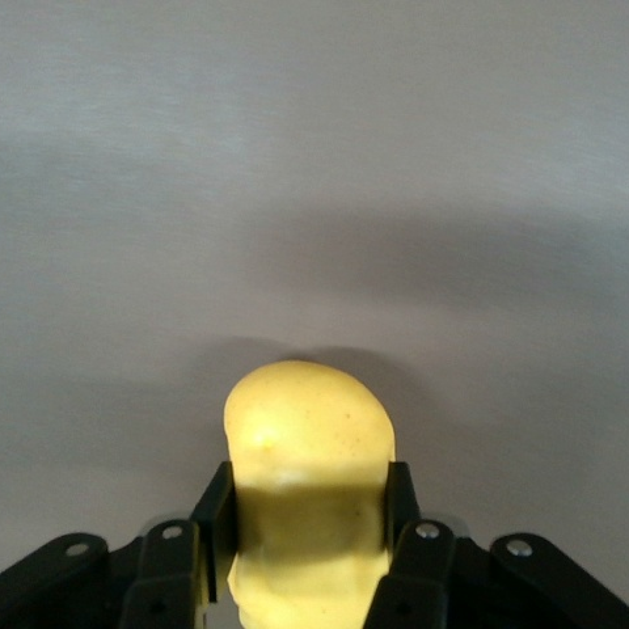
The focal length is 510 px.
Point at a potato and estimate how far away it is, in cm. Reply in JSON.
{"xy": [311, 435], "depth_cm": 13.4}
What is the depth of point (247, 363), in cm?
18.0
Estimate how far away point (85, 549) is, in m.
0.108
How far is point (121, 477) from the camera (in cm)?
19.0
